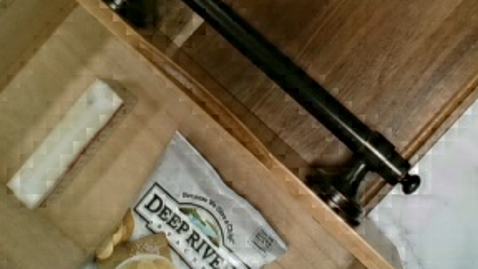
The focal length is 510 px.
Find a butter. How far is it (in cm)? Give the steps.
Position in the image: (65, 141)
Edge pixels: (18, 199), (113, 88)
Apparent size = √((113 - 18)² + (199 - 88)²) = 146 px
Real size ≈ 12.0 cm
Depth = focal length × real size / apparent size = 510 × 12.0 / 146 = 41.9 cm
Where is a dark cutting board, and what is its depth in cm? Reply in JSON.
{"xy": [419, 32], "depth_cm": 43.7}
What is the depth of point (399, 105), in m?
0.434
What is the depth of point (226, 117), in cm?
37.5
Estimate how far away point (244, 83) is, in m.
0.452
